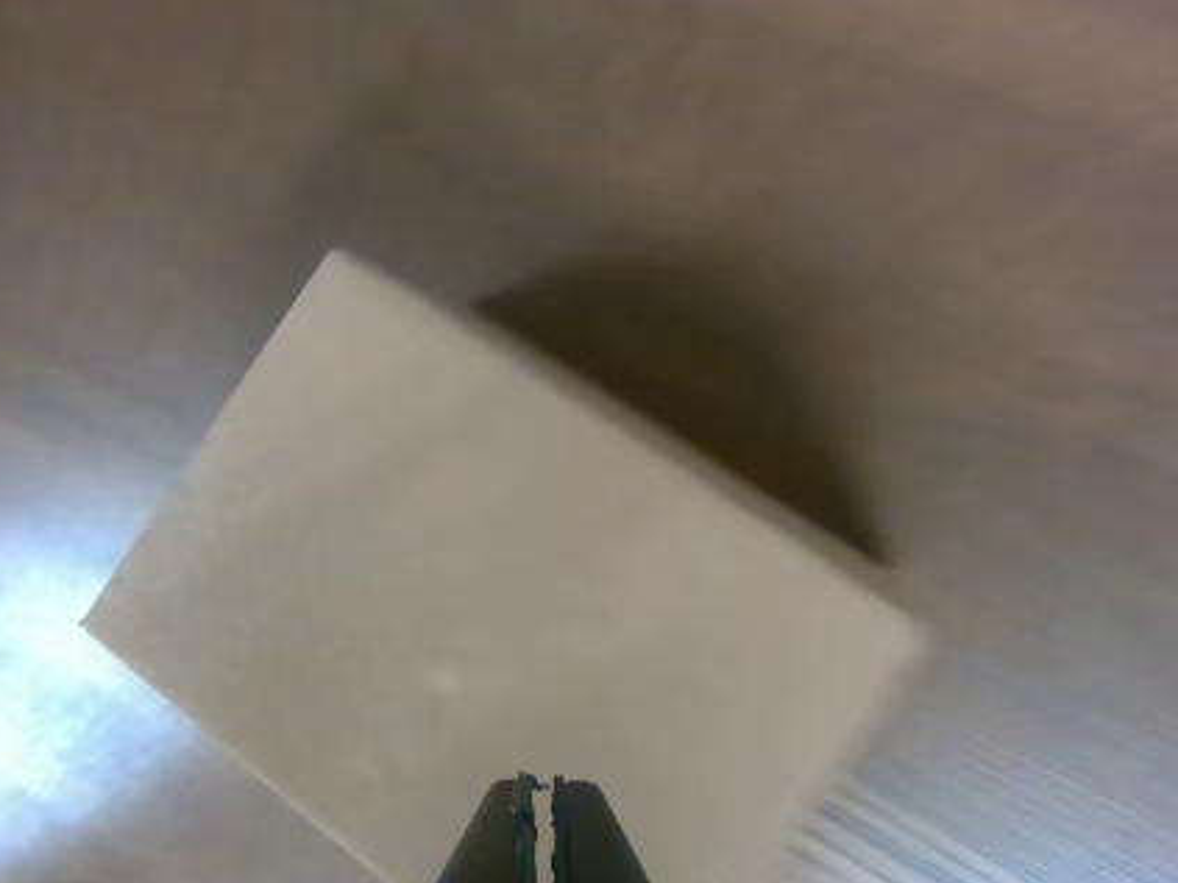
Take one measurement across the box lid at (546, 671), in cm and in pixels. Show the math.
Physical size ≈ 20.4 cm
Opposite edges: (198, 448), (789, 827)
Apparent size = √((789 - 198)² + (827 - 448)²) = 702 px
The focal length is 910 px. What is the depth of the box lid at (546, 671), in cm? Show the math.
Distance from the camera = focal length · physical size / apparent size = 910 · 20.4 / 702 = 26.4 cm
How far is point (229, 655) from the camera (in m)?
0.275
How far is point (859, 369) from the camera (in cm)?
31.7
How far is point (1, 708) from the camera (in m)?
0.448
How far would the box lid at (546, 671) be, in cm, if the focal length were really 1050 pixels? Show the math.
Distance from the camera = focal length · physical size / apparent size = 1050 · 20.4 / 702 = 30.5 cm
